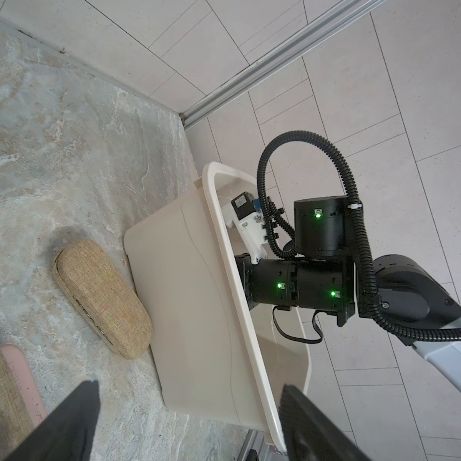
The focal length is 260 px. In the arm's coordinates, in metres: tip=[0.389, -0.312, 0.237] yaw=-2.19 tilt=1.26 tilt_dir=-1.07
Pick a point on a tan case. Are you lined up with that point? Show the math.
Tan case: at (89, 279)
Where the gripper would land, going straight down: (0, 400)
Gap right in the picture ≈ 0.059 m
Gap up in the picture ≈ 0.112 m
Picture right, in the arm's axes = (cos(yaw), sin(yaw)) = (cos(-2.19), sin(-2.19)) = (-0.580, -0.814)
Picture up, in the arm's axes = (-sin(yaw), cos(yaw)) = (0.814, -0.580)
Move = gap right * picture right + gap up * picture up = 0.059 * (-0.580, -0.814) + 0.112 * (0.814, -0.580) = (0.057, -0.113) m
Goal = tip + move = (0.389, -0.312) + (0.057, -0.113) = (0.446, -0.425) m
Length of the move = sqrt(0.057^2 + (-0.113)^2) = 0.127 m
Lined up (within 0.02 m)? 0.127 >= 0.02, so no
